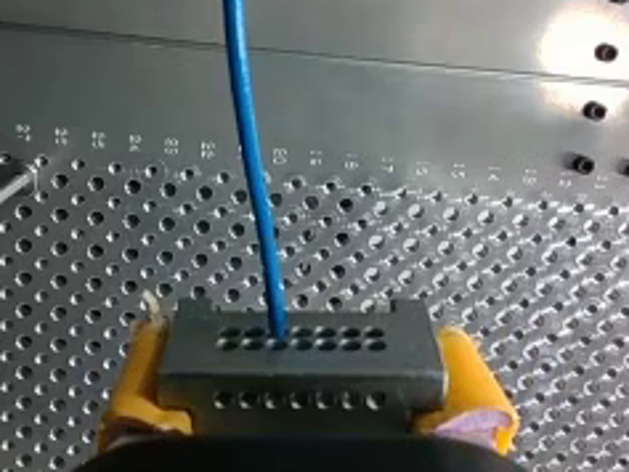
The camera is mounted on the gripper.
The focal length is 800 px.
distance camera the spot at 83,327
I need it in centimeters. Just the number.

47

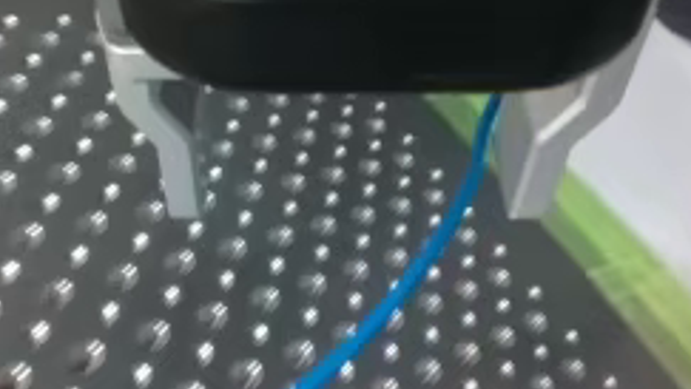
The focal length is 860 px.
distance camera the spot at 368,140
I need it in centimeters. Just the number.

35

